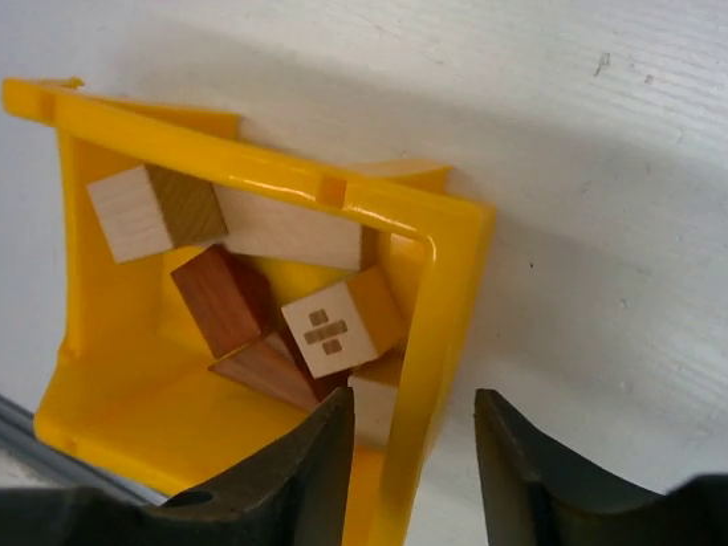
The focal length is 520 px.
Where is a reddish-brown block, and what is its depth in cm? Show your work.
Location: (227, 294)
Endpoints: (204, 252), (253, 341)
Size in pixels = √((253 - 204)² + (341 - 252)²) = 102 px
Real size ≈ 4.0 cm
Distance from the camera = focal length × real size / size in pixels = 520 × 4.0 / 102 = 20.4 cm
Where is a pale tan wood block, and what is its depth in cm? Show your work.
Location: (348, 324)
Endpoints: (299, 345), (395, 303)
Size in pixels = √((395 - 299)² + (345 - 303)²) = 105 px
Real size ≈ 3.9 cm
Distance from the camera = focal length × real size / size in pixels = 520 × 3.9 / 105 = 19.3 cm
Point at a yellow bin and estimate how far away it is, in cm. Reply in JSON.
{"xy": [135, 404], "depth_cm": 20.1}
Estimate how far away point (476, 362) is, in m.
0.205
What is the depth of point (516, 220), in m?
0.184
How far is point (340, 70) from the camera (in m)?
0.188
